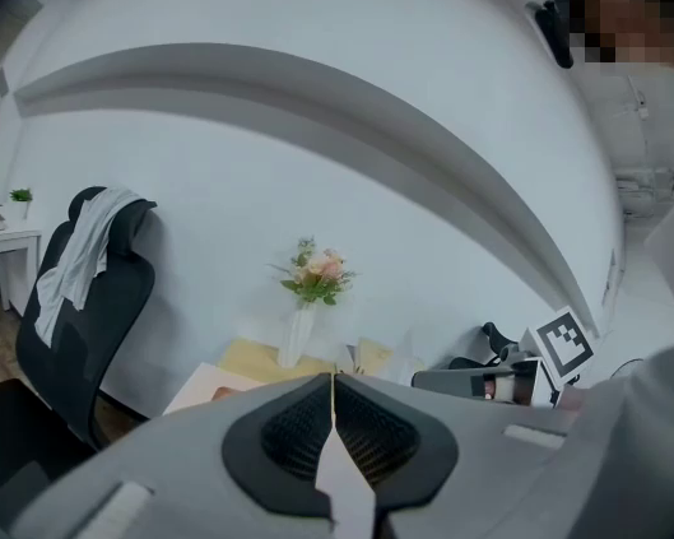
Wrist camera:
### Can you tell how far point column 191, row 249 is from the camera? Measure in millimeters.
approximately 506 millimeters

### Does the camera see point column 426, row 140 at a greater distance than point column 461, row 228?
no

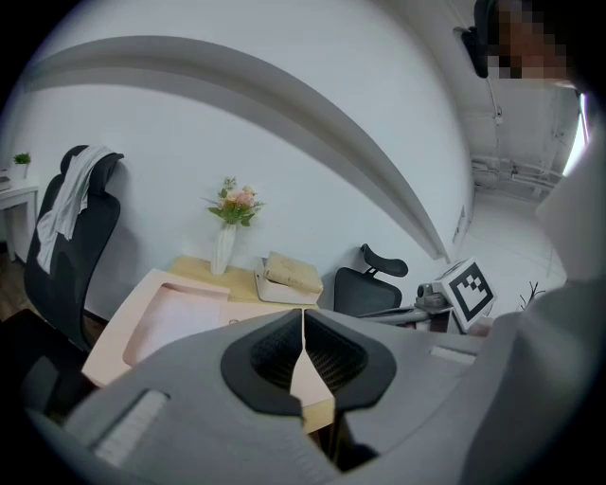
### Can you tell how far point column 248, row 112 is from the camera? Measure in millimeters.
approximately 436 millimeters

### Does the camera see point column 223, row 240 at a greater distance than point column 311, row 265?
no

